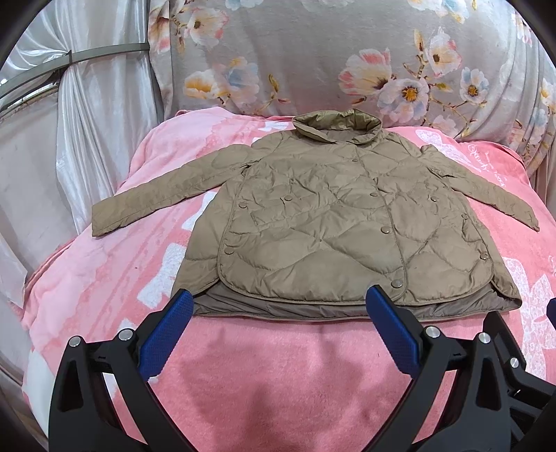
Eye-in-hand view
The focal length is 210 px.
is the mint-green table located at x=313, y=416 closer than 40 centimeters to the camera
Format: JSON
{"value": null}

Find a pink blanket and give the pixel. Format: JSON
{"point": [264, 365]}

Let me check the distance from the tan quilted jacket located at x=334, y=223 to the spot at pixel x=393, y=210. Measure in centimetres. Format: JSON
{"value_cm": 10.1}

